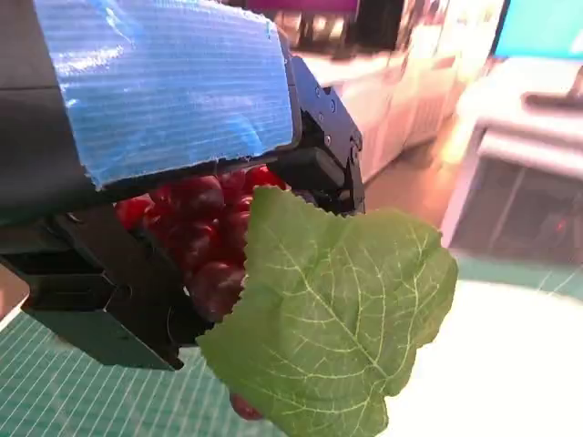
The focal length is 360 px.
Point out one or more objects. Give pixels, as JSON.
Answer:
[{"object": "white plate", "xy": [510, 365]}]

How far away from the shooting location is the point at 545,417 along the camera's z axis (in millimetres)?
272
